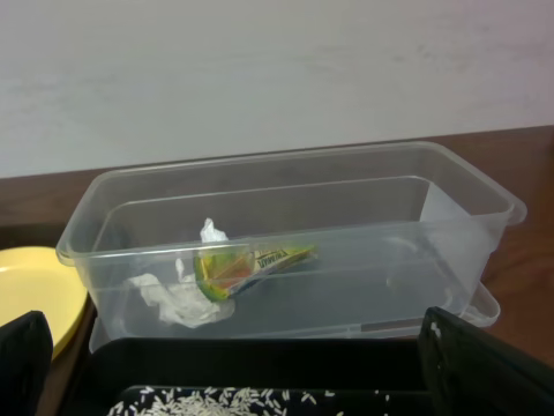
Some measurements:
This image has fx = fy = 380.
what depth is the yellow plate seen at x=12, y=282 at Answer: Approx. 0.382 m.
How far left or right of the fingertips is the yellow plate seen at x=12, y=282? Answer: 0.223 m left.
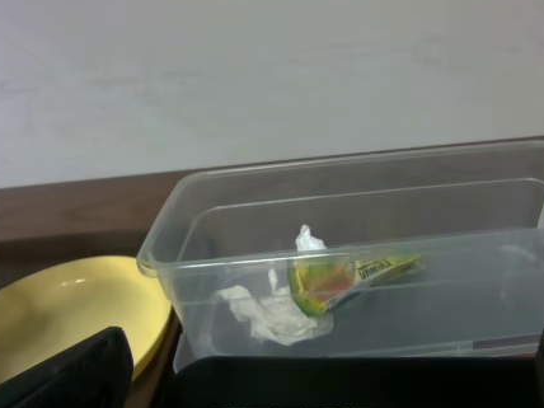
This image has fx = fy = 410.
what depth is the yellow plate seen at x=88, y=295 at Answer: Approx. 0.381 m.
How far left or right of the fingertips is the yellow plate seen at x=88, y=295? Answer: 0.223 m left.
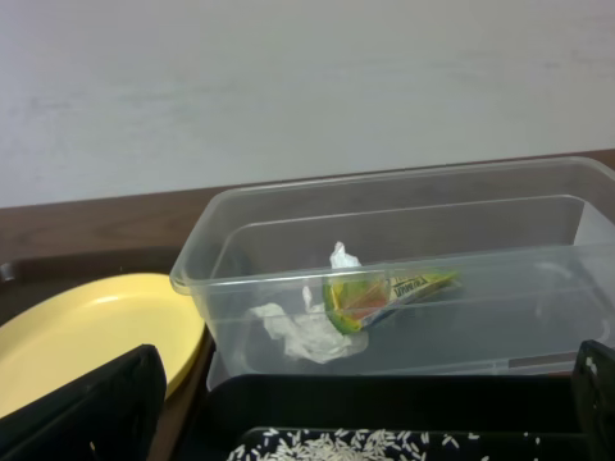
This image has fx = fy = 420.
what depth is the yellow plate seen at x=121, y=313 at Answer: Approx. 0.382 m.
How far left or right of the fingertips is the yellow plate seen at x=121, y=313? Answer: 0.223 m left.
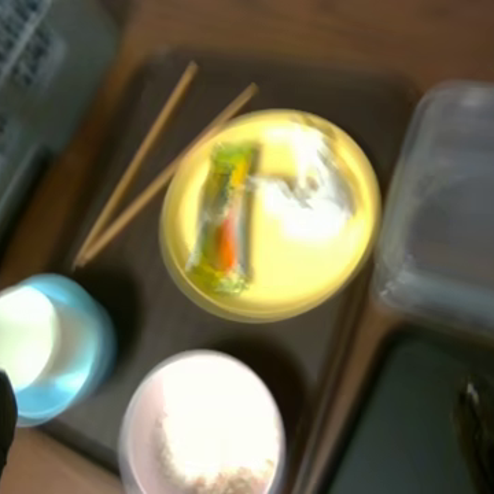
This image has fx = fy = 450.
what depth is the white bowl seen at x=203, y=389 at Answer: Approx. 0.366 m.
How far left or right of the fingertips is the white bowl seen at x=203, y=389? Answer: 0.019 m left.
